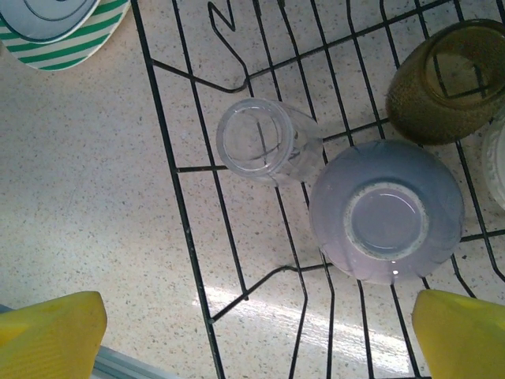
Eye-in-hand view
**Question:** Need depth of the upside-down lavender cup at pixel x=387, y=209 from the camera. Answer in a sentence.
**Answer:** From where the picture was taken, the upside-down lavender cup at pixel x=387, y=209 is about 7.7 inches away.

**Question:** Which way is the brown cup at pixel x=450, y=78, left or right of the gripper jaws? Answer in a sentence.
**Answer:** With the gripper as reference, the brown cup at pixel x=450, y=78 sits to the right.

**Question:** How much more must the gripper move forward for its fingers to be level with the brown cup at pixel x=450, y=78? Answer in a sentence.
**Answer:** Along the tool axis, the brown cup at pixel x=450, y=78 sits beyond the tool tip by 7.6 inches.

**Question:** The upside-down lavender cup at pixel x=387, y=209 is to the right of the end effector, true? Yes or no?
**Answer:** yes

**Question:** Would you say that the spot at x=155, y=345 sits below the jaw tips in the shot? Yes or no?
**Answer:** Yes.

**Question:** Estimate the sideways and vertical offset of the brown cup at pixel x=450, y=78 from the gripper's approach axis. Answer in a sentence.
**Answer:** It's 6.1 inches right and 1.8 inches up in the gripper's frame.

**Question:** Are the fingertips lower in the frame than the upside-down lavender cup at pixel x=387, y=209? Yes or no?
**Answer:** Yes.

